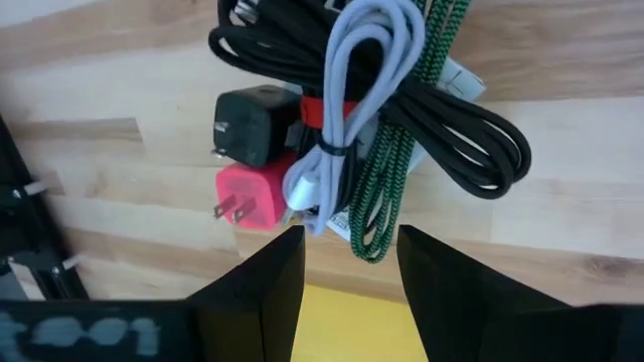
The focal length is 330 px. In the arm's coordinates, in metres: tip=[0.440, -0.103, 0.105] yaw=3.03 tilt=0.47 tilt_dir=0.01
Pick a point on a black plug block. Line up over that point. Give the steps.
Black plug block: at (256, 111)
Where the gripper would land: (399, 181)
Offset right in the picture ≈ -0.061 m
Offset up in the picture ≈ 0.033 m
Picture right, in the arm's axes = (cos(yaw), sin(yaw)) = (cos(3.03), sin(3.03)) = (-0.994, 0.111)
Picture up, in the arm's axes = (-sin(yaw), cos(yaw)) = (-0.111, -0.994)
Move = offset right * picture right + offset up * picture up = -0.061 * (-0.994, 0.111) + 0.033 * (-0.111, -0.994) = (0.057, -0.040) m
Target = tip + move = (0.440, -0.103) + (0.057, -0.040) = (0.497, -0.143) m
Distance to move = sqrt(0.057^2 + (-0.040)^2) = 0.070 m
Already lined up (within 0.02 m)? 0.070 >= 0.02, so no
